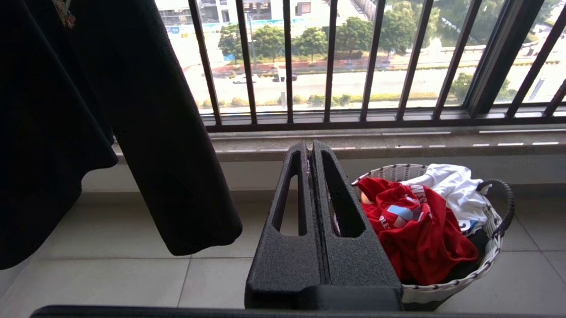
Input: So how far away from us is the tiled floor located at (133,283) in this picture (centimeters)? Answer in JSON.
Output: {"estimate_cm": 93.9}
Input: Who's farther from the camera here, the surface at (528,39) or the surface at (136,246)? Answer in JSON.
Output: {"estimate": "surface at (136,246)"}
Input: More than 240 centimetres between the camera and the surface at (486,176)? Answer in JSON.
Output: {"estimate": false}
